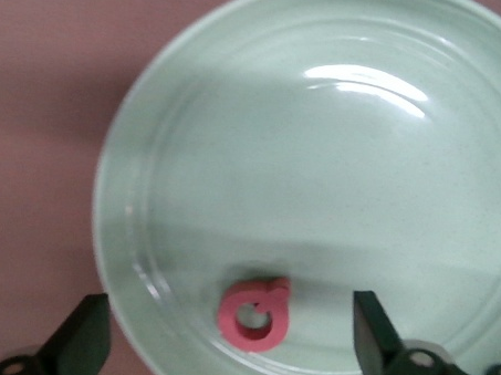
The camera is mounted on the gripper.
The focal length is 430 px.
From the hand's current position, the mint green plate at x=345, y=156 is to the right.
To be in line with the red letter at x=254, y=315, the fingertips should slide 0.9 centimeters right.
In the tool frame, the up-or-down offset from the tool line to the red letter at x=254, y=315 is 2.1 centimeters down.
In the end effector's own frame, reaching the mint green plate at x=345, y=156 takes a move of 4.8 centimeters right, 5.3 centimeters up and 2.4 centimeters forward.
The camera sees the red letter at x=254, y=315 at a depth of 19.5 centimeters.
